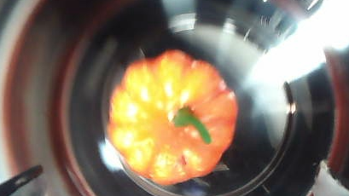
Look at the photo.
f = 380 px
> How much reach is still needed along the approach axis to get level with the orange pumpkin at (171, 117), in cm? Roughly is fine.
7 centimetres
